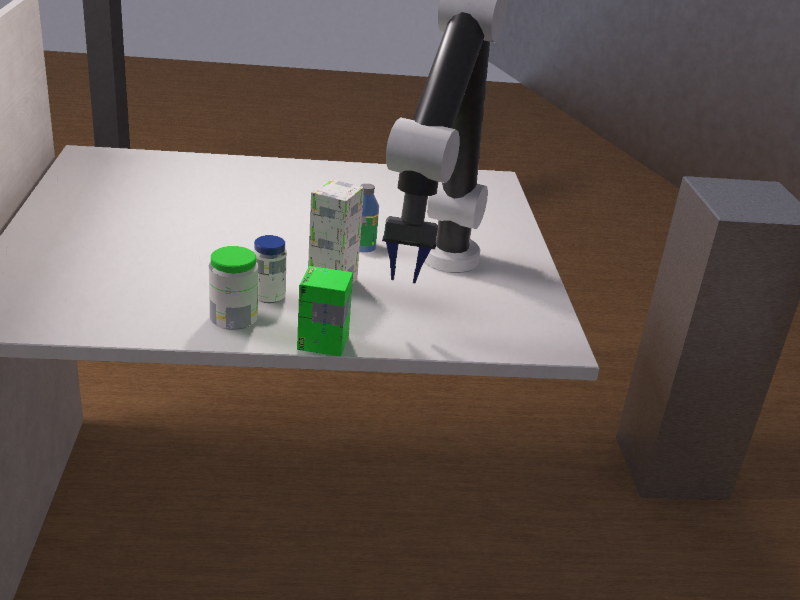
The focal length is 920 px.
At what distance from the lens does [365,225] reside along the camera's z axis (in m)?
1.92

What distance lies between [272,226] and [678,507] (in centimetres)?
147.6

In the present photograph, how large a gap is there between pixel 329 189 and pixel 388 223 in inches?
6.77

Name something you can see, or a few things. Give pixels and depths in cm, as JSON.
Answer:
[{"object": "box", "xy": [324, 310], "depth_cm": 155.5}]

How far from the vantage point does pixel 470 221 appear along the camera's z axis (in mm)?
1845

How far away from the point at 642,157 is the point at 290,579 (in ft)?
11.72

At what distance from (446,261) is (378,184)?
1.523 ft

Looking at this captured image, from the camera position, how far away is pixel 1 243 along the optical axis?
6.054 feet

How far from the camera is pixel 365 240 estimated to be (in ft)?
6.34

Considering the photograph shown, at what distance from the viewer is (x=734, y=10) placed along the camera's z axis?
432.6 centimetres

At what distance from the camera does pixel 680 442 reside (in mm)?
2582

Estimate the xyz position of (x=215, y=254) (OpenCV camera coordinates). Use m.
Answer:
(-0.323, -0.080, 1.606)

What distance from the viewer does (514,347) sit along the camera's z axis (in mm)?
1672

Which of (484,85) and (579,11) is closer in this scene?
(484,85)

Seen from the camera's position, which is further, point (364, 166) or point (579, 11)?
point (579, 11)

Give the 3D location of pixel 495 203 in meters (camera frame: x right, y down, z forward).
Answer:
(0.233, -0.235, 2.235)

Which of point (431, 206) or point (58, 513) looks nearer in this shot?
point (431, 206)

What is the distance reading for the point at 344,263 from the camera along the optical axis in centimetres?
175.2
